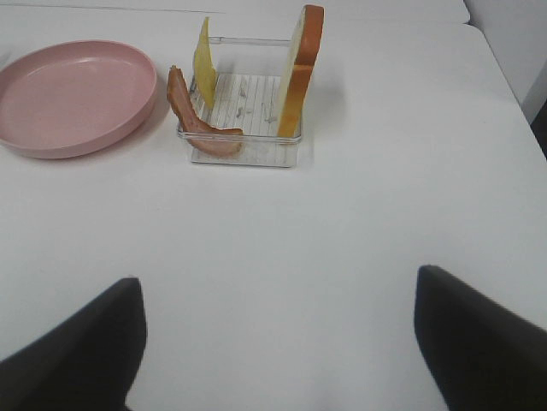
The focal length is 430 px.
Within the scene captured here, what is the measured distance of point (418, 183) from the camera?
46.7cm

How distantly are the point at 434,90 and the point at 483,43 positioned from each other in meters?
0.15

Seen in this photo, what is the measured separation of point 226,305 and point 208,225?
0.289 feet

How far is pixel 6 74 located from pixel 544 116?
0.68 metres

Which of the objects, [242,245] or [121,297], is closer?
[121,297]

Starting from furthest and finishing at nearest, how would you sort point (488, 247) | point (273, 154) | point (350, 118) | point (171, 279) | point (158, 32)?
point (158, 32) > point (350, 118) > point (273, 154) > point (488, 247) > point (171, 279)

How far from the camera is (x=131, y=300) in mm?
109

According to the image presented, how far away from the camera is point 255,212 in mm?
440

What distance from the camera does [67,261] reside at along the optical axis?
40.2 cm

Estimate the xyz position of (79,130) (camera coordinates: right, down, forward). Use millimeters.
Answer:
(-230, -70, 508)

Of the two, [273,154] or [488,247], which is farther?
[273,154]

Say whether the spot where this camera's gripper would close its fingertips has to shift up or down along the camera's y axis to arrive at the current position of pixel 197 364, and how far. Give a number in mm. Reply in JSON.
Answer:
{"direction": "down", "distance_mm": 107}

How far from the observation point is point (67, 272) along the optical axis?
0.40 metres

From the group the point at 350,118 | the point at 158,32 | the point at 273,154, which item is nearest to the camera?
the point at 273,154

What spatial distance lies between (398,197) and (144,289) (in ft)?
0.89

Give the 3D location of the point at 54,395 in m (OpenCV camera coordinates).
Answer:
(-0.037, 0.035, 0.073)

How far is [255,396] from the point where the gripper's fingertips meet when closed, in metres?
0.24

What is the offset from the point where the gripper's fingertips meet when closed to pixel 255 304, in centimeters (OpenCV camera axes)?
(-1.6, 6.9, 25.5)

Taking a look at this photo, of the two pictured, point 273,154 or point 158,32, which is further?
point 158,32

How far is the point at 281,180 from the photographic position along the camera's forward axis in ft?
1.54

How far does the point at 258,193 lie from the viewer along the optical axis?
1.496ft

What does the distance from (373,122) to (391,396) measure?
31.6 centimetres

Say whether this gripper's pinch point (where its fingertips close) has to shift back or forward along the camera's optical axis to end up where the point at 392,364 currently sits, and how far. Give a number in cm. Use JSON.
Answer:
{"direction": "forward", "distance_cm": 22.4}

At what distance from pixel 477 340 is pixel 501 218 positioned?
0.40 metres

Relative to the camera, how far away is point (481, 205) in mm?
450

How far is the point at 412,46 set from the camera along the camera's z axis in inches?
25.13

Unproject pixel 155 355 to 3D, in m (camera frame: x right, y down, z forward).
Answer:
(-0.095, 0.133, 0.347)
